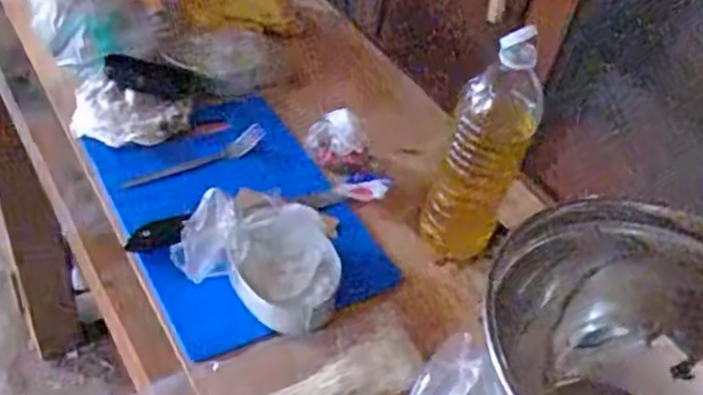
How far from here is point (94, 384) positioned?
1.56 m

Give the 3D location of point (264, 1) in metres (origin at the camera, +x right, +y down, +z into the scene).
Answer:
(-0.124, -0.281, 1.000)

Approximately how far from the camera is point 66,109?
2.751 feet

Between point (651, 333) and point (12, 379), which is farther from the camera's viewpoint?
point (12, 379)

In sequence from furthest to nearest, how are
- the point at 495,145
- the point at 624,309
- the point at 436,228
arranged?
the point at 436,228
the point at 495,145
the point at 624,309

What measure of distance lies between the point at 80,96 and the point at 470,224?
482 millimetres

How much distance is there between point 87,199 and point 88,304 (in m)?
0.84

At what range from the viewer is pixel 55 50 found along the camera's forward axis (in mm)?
858

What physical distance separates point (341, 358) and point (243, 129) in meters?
0.32

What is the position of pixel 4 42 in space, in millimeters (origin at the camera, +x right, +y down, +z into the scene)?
(-462, -206, 913)

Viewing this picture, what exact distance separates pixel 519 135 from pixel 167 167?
0.39m

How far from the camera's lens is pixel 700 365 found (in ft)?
2.00

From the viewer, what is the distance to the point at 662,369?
2.059 feet

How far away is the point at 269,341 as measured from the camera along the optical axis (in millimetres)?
651

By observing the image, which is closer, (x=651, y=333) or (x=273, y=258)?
(x=651, y=333)

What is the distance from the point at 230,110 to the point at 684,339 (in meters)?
0.53

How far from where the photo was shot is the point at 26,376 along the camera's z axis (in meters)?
1.59

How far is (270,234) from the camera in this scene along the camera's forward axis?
71.3 cm

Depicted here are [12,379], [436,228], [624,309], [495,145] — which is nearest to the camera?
[624,309]

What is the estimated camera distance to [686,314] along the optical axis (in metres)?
0.61

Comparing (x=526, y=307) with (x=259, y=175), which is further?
(x=259, y=175)

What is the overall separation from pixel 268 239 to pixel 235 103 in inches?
8.62

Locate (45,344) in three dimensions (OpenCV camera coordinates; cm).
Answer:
(-73.6, 35.4, 167.3)
